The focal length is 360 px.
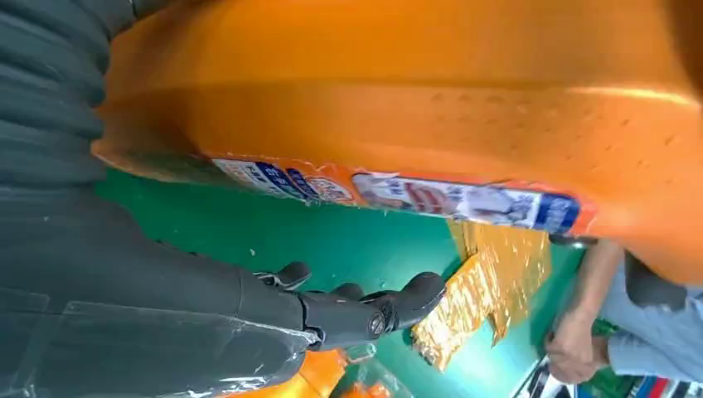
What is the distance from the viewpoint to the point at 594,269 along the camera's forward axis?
630 mm

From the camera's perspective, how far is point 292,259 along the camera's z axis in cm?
26.3

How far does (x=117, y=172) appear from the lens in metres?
0.180

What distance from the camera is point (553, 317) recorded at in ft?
2.204

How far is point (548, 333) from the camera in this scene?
0.674 m

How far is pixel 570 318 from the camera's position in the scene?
0.630 metres
